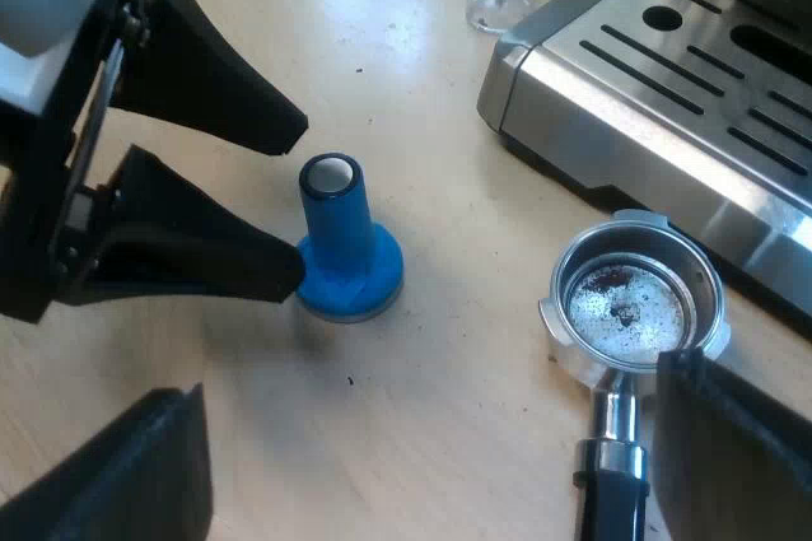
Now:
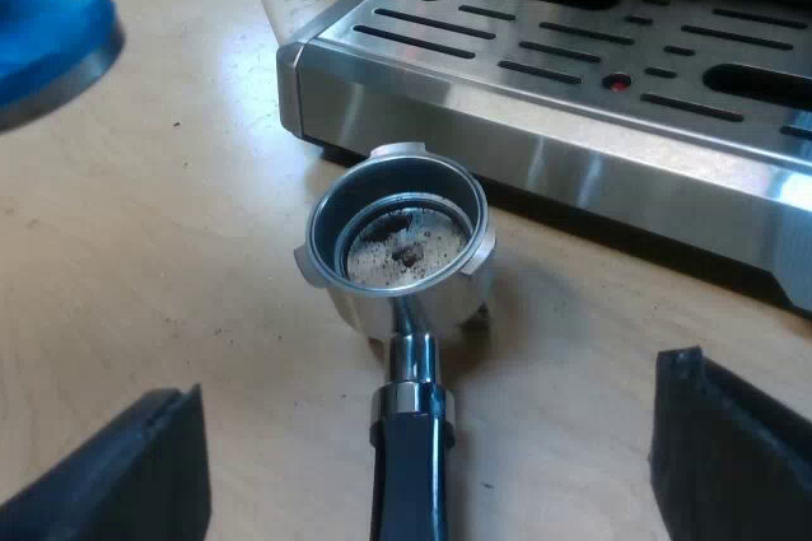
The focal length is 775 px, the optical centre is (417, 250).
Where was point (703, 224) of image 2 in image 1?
out of view
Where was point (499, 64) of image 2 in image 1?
[729, 130]
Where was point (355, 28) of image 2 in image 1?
[581, 43]
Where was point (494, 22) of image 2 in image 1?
[723, 76]
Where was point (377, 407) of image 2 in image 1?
[584, 457]
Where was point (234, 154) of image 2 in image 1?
[418, 122]
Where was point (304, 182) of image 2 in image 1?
[487, 172]
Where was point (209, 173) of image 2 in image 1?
[393, 137]
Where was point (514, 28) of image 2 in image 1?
[743, 90]
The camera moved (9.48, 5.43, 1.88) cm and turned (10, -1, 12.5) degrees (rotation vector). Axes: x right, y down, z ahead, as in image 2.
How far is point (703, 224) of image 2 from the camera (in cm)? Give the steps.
Same point in image 1: out of view, so can't triangulate
Estimated depth ≈ 26.2 cm
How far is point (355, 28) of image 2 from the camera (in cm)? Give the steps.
Same point in image 1: (581, 43)
Lens distortion: small
Corrected for the turn = (581, 43) rotated by (-10, 1, -12.5) degrees = (556, 151)
Disparity in x = 556 − 355 = 201 px
Pixels from centre = 556 − 417 = 139 px
Depth = (focal length × move right − pixels from centre × move ahead) ÷ disparity = (775 × 9.48 − 139 × 1.88) ÷ 201 = (7347 − 261.32) ÷ 201 = 7085.68 ÷ 201 = 35.3 cm
